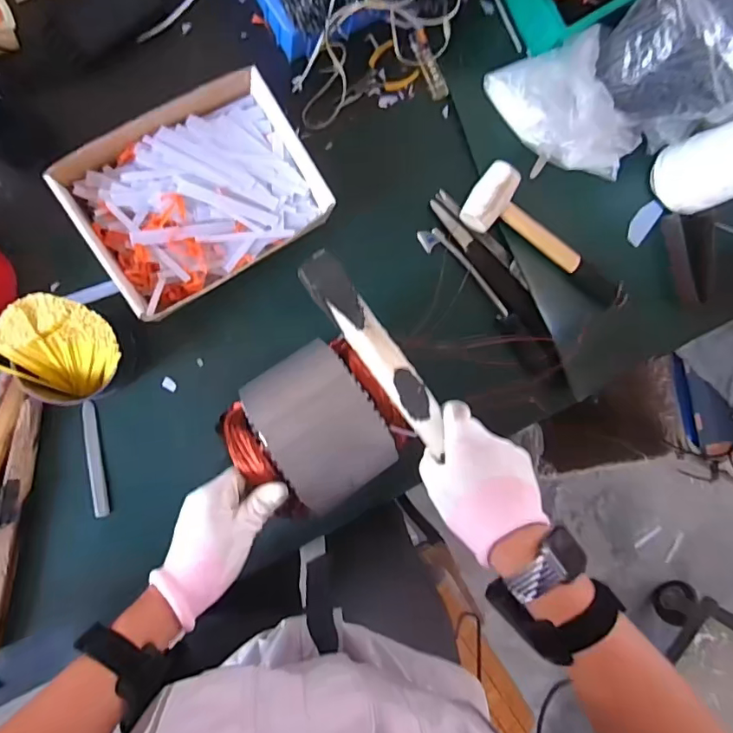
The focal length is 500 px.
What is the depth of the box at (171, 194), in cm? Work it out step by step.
Edge pixels: (92, 253), (295, 131)
Physical size across the view ≈ 26.1 cm
Apparent size = √((295 - 92)² + (253 - 131)²) = 237 px
Distance from the camera = focal length · physical size / apparent size = 500 · 26.1 / 237 = 55.1 cm
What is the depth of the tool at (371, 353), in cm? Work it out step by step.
Edge pixels: (308, 259), (444, 448)
Physical size across the view ≈ 21.8 cm
Apparent size = √((444 - 308)² + (448 - 259)²) = 233 px
Distance from the camera = focal length · physical size / apparent size = 500 · 21.8 / 233 = 46.8 cm
